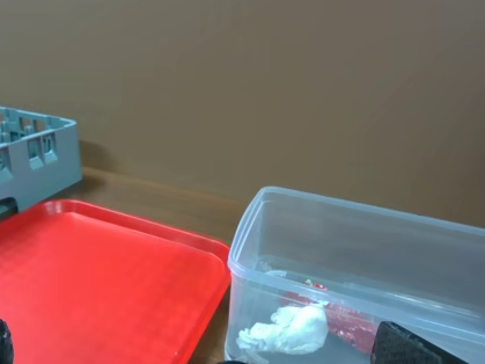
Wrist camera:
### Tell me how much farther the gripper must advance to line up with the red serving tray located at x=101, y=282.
~257 mm

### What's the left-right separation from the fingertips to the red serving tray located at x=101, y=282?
99 mm to the left

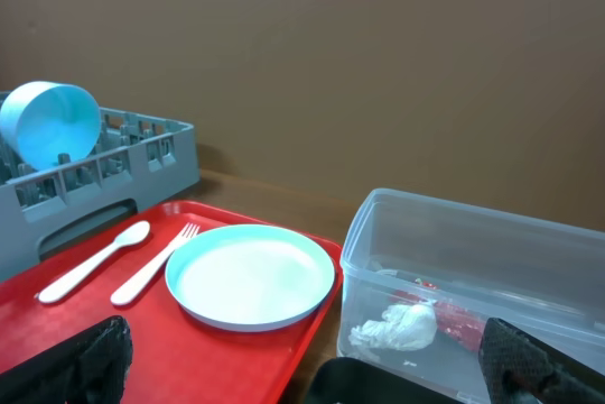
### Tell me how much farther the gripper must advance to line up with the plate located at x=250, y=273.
~274 mm

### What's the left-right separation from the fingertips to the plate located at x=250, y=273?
66 mm to the left

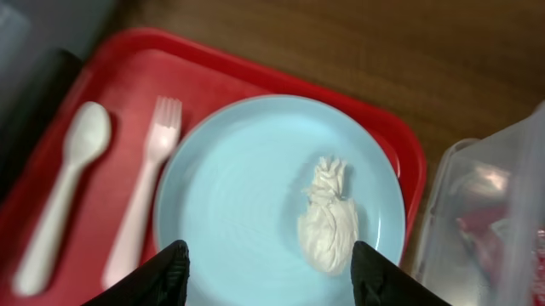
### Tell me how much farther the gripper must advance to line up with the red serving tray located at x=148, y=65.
~193 mm

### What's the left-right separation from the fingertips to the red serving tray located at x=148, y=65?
114 mm to the left

